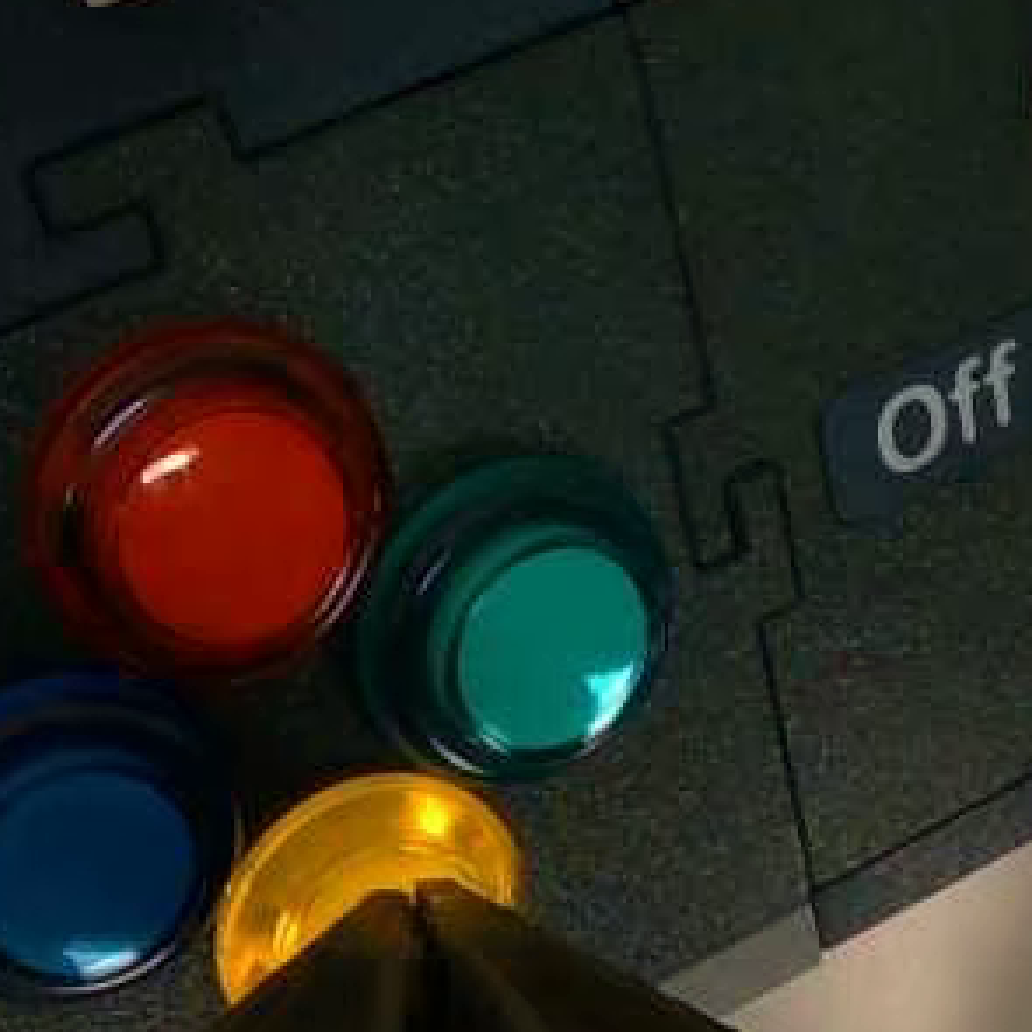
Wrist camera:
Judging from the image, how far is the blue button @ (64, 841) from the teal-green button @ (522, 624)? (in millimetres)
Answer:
45 millimetres.
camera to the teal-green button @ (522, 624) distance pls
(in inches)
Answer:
5.4 inches.
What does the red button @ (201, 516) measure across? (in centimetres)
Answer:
3.1 centimetres.
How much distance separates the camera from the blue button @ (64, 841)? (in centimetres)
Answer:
13.0 centimetres.
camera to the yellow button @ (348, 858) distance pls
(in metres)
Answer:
0.144 metres.
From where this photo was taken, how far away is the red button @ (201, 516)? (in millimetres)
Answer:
123 millimetres.
